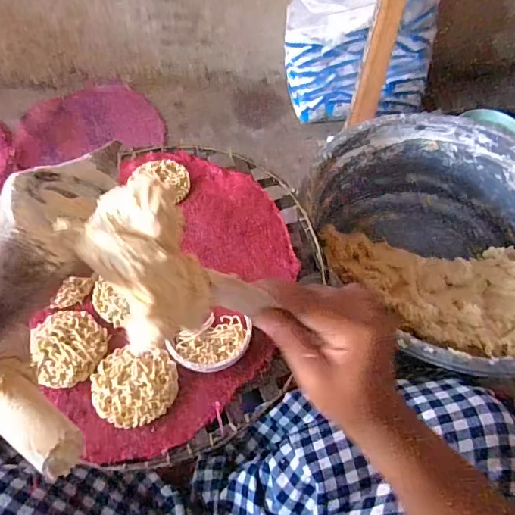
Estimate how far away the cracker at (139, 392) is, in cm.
42.9
